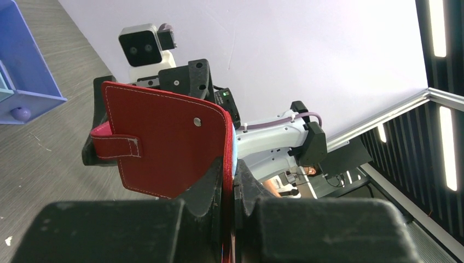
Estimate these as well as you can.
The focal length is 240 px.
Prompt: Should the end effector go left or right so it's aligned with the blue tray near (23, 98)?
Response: left

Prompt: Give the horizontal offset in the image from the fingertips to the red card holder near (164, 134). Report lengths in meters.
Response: 0.048 m left

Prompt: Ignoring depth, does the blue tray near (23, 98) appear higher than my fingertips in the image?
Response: yes

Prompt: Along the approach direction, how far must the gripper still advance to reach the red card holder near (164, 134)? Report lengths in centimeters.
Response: 3.2 cm

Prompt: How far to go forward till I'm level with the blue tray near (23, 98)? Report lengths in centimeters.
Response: 13.5 cm

